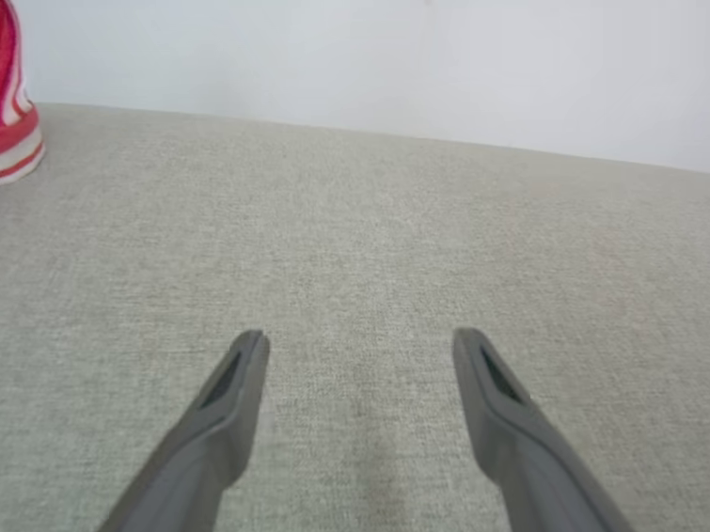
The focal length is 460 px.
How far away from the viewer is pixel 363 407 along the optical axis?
147mm

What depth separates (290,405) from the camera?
14.4cm

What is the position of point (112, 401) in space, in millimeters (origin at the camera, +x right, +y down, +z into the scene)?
(-73, 41, 137)

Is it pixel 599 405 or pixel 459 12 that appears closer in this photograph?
pixel 599 405

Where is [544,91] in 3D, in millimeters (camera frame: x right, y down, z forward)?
(218, -202, 542)

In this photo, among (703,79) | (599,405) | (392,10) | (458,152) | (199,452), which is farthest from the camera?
(703,79)

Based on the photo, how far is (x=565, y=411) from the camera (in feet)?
0.52

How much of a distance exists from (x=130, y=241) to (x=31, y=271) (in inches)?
1.50

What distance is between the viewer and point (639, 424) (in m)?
0.16

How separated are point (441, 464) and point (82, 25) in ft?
1.67

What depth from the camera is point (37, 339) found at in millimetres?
150

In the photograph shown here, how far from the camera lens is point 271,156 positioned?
28.1cm

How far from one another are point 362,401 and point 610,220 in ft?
0.67

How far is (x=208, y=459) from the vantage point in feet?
0.24

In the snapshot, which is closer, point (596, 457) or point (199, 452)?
point (199, 452)

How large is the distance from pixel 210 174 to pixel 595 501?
0.769 feet

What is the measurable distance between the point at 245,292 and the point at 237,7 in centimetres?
37.9

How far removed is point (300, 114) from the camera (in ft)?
1.70

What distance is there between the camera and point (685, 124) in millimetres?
592

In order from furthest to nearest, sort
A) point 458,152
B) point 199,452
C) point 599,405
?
point 458,152
point 599,405
point 199,452

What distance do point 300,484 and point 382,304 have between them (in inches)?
3.07

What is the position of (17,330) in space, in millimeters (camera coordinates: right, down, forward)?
(-114, 22, 152)
